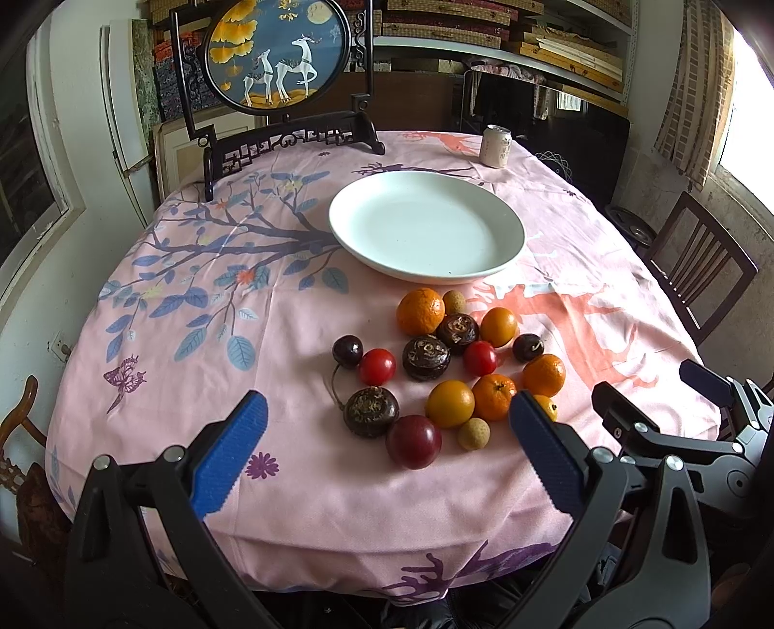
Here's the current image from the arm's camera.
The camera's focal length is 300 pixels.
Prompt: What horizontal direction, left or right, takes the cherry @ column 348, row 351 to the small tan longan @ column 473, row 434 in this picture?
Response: Right.

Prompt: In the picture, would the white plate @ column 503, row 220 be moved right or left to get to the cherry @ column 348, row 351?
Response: Left.

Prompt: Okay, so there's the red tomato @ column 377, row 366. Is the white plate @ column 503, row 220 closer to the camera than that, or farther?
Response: Farther.

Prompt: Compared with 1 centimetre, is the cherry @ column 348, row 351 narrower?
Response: No.

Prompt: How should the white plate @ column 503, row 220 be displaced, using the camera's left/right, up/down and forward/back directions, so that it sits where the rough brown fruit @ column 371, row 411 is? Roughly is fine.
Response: Left: 18 centimetres, then down: 20 centimetres, then back: 18 centimetres.

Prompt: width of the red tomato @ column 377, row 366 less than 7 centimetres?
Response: Yes.

